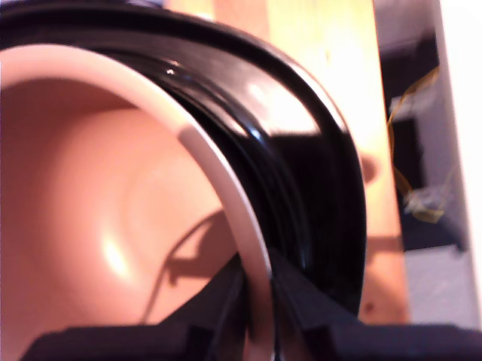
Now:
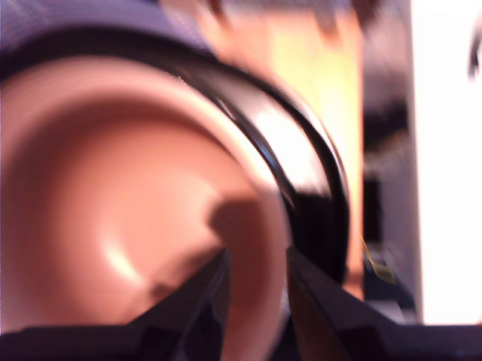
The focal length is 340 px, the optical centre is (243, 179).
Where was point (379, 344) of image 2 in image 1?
on the gripper
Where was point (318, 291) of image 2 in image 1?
on the gripper
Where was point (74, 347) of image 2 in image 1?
on the gripper
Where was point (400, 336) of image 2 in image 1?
on the gripper
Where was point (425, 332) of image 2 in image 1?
on the gripper
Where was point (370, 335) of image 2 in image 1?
on the gripper
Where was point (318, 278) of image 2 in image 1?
on the gripper
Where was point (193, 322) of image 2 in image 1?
on the gripper
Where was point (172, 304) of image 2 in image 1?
on the gripper
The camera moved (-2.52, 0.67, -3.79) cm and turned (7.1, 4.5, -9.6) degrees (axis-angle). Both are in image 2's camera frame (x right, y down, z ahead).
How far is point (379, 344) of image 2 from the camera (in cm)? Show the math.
Match in image 1: it moves with the camera, so can't triangulate
Depth by eye ≈ 5.4 cm
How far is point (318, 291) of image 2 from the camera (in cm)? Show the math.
Match in image 1: it moves with the camera, so can't triangulate
Depth by eye ≈ 9.4 cm
